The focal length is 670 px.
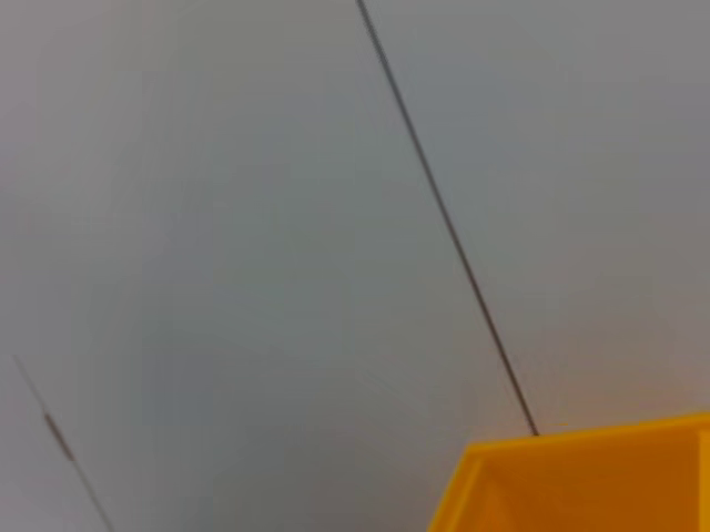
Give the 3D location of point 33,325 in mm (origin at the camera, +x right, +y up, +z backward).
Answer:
(-258, -45, -532)

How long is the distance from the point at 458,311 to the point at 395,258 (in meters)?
0.046

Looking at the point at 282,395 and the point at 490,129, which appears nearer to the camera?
the point at 490,129

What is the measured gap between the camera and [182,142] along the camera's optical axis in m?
0.403

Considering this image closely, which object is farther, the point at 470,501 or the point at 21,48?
the point at 21,48

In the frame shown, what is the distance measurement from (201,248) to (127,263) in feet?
0.222

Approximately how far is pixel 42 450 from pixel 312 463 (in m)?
0.280

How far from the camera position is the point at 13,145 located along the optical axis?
0.464 metres

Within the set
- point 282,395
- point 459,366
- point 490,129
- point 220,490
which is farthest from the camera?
point 220,490

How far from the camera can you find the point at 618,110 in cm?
31.0

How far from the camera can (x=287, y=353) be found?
1.424ft

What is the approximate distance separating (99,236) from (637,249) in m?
0.342

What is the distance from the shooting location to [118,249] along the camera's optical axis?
0.461m

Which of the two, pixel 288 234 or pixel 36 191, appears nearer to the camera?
pixel 288 234

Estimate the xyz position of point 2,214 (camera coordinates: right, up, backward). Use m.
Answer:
(-0.263, 0.039, -0.497)

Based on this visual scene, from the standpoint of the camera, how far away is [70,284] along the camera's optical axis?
495 millimetres

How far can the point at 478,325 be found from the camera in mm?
373

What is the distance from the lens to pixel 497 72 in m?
0.323

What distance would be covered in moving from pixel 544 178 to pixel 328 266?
13.3 cm

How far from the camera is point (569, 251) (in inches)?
13.47

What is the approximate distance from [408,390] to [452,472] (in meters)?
0.060

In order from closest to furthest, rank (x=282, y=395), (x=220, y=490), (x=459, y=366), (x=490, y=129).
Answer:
1. (x=490, y=129)
2. (x=459, y=366)
3. (x=282, y=395)
4. (x=220, y=490)

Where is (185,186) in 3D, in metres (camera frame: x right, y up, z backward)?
(-0.109, 0.050, -0.415)
